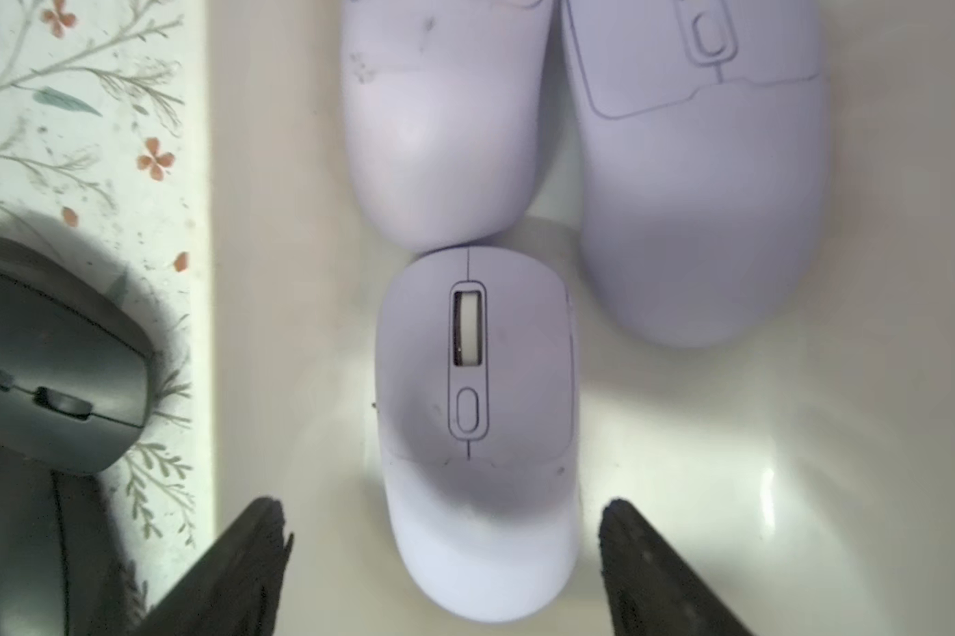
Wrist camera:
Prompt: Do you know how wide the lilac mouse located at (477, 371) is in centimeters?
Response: 5.1

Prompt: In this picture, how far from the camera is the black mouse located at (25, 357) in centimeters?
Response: 15.3

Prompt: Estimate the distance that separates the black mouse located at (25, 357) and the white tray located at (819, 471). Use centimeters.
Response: 25.7

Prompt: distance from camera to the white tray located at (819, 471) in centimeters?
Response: 14.2

